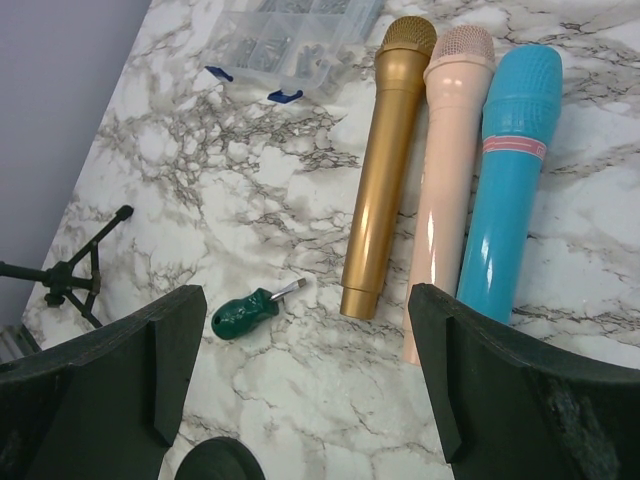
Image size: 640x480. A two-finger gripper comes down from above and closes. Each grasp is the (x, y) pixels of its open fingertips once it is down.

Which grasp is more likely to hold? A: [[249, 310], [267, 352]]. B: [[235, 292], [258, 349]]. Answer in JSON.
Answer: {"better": "B", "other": "finger_hits_object"}

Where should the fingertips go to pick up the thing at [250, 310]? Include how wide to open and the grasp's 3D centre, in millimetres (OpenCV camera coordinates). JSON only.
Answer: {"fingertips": [[253, 277], [274, 343]], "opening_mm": 67, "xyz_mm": [-53, 60, 352]}

